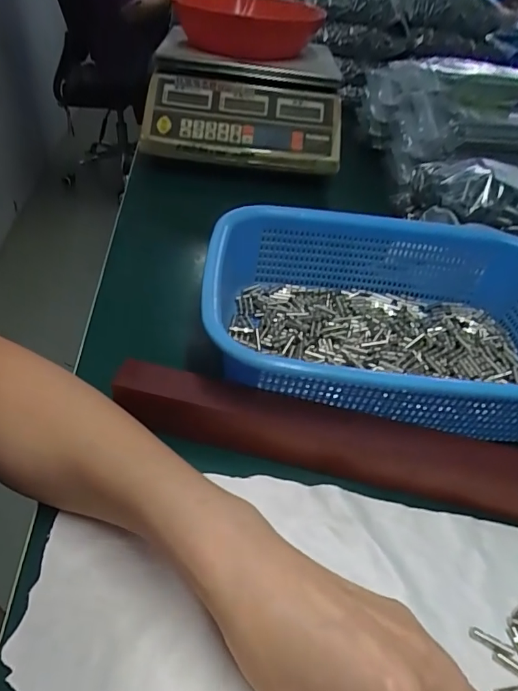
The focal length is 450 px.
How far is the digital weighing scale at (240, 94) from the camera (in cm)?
63.8
